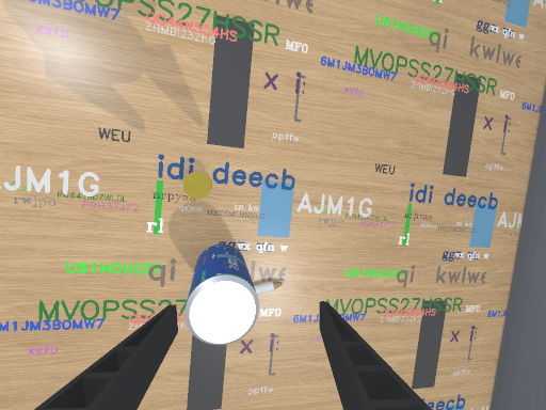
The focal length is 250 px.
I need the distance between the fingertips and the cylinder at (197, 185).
The cylinder at (197, 185) lies roughly 21.1 cm from the fingertips.
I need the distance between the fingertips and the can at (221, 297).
The can at (221, 297) lies roughly 12.6 cm from the fingertips.
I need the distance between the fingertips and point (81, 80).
Point (81, 80) lies roughly 33.5 cm from the fingertips.
